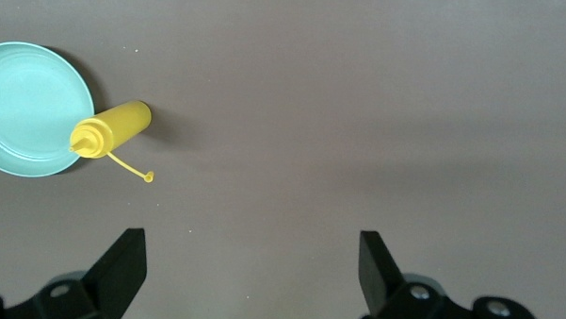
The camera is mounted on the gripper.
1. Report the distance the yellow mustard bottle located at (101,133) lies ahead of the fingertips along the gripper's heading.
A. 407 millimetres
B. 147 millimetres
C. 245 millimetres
C
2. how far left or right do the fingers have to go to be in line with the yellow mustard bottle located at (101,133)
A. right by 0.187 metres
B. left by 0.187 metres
B
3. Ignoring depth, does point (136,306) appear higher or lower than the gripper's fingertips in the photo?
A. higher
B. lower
B
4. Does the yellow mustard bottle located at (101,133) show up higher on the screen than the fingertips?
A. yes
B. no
A
